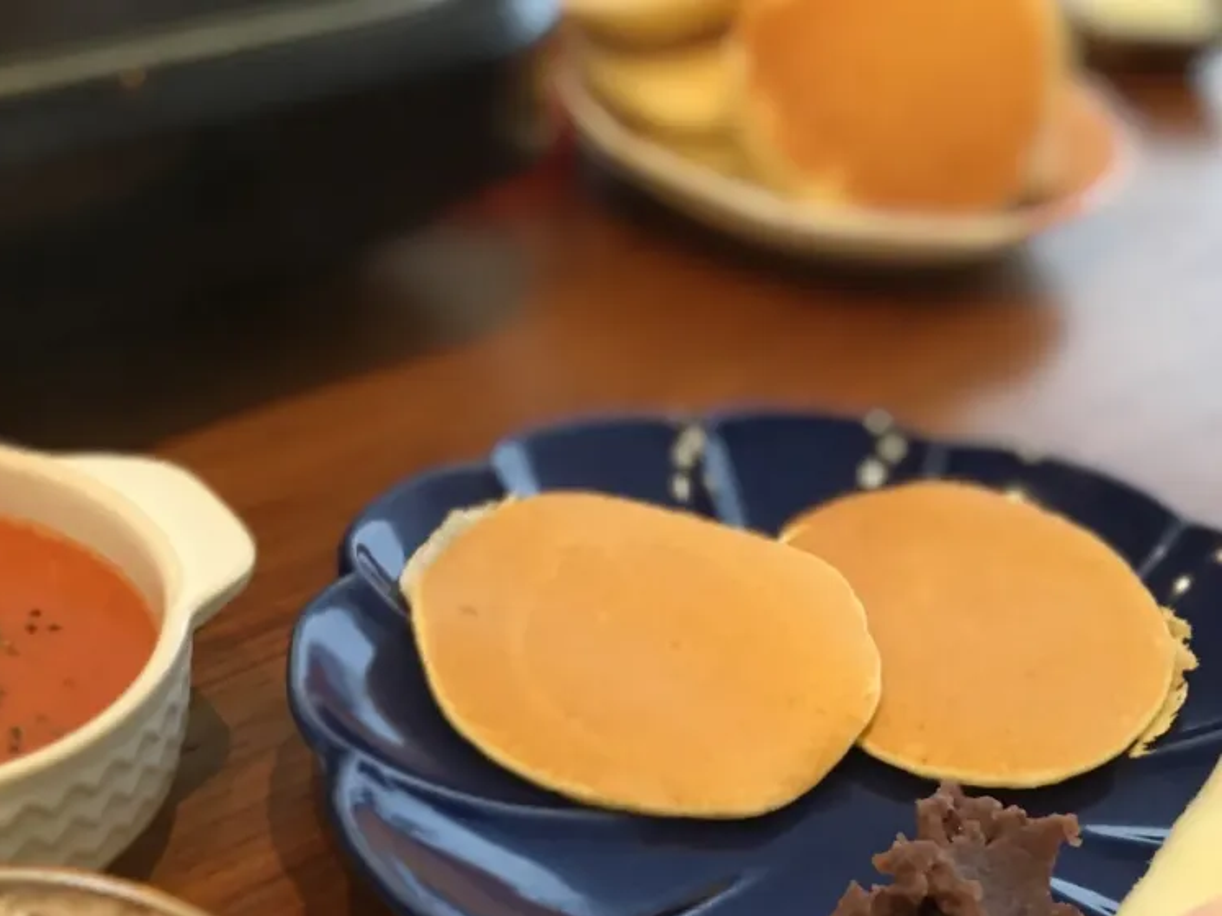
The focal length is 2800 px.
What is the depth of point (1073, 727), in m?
0.591
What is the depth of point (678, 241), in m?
0.851
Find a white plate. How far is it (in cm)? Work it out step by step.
Position in the image: (841, 223)
Opposite edges: (581, 139), (1101, 203)
Apparent size = √((1101 - 581)² + (203 - 139)²) = 524 px
Physical size ≈ 15.3 cm
Distance = focal length × physical size / apparent size = 2800 × 15.3 / 524 = 81.8 cm
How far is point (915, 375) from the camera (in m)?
0.783
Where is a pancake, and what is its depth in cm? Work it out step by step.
Position in the image: (642, 655)
Opposite edges: (406, 592), (871, 710)
Apparent size = √((871 - 406)² + (710 - 592)²) = 480 px
Physical size ≈ 10.1 cm
Distance = focal length × physical size / apparent size = 2800 × 10.1 / 480 = 58.9 cm
